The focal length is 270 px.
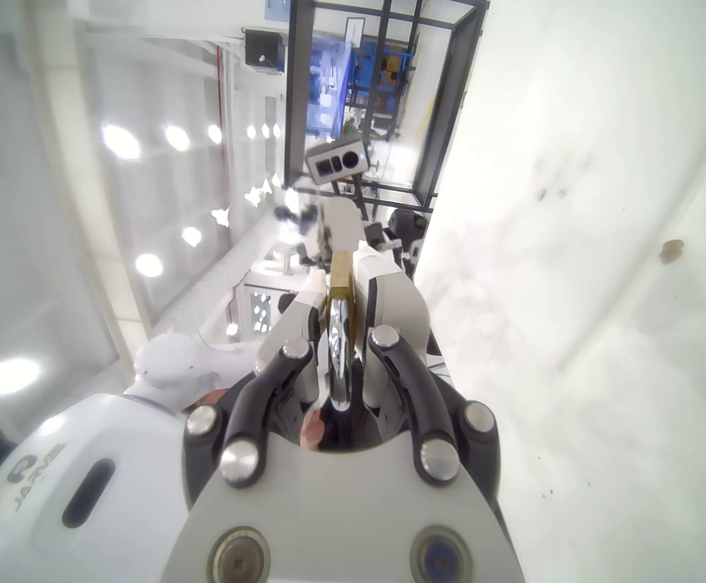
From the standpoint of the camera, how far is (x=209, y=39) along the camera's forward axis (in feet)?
12.23

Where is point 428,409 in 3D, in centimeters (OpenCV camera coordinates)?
(2.0, 3.4, 6.8)

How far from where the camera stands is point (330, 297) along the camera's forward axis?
4.33 inches

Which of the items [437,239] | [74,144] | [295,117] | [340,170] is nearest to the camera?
[340,170]

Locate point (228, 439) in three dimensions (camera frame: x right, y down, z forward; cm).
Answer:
(-2.9, 3.8, 6.2)

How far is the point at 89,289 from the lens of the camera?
375.0cm

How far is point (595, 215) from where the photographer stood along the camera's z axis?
0.580ft

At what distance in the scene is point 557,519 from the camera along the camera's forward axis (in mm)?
167

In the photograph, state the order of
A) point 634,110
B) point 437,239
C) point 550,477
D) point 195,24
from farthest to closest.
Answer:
point 195,24, point 437,239, point 550,477, point 634,110

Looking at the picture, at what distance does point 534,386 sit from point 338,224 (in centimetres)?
20.9

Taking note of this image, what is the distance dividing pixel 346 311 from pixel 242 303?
240.34 inches

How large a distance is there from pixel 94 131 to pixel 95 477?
15.898 ft

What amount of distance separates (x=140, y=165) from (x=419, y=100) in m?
4.18

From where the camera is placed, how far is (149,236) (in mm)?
4196

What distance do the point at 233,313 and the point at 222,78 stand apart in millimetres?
4413

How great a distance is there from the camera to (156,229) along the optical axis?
14.135 feet

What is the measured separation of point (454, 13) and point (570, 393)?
13.731 feet

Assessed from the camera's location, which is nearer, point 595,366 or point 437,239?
point 595,366

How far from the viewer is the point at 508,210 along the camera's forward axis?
0.929 feet

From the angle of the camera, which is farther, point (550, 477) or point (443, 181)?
point (443, 181)

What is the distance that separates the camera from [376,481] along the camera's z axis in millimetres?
56

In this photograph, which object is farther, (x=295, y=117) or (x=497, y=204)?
(x=295, y=117)

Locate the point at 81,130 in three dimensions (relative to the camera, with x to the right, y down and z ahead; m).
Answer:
(-3.479, -1.926, 3.146)
